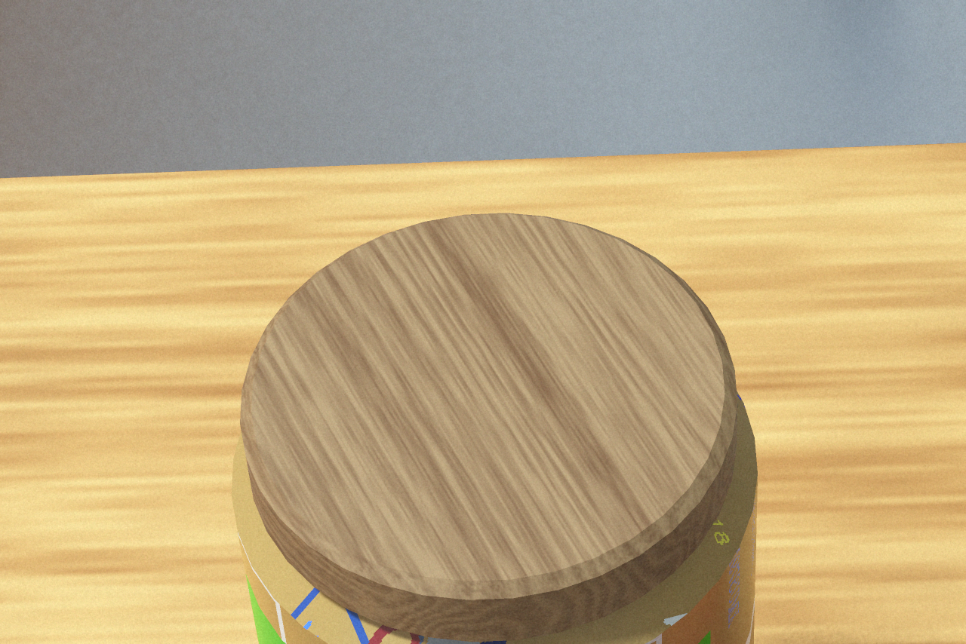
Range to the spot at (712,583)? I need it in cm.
I'd say 48.6 cm.
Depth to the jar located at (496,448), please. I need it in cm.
I'd say 48.1 cm.
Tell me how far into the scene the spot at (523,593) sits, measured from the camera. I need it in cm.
Approximately 46.5 cm.
